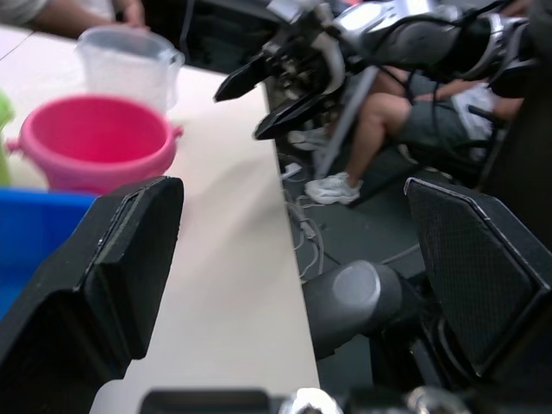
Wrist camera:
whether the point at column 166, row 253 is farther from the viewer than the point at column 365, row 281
Nope
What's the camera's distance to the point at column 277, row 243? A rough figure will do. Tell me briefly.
37 cm, roughly.
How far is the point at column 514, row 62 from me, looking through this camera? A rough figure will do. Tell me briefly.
It's about 33 cm away.
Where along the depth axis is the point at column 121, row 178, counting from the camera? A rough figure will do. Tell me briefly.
Somewhere near 25 cm.
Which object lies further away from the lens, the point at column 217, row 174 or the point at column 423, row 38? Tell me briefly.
The point at column 217, row 174, it's more distant.
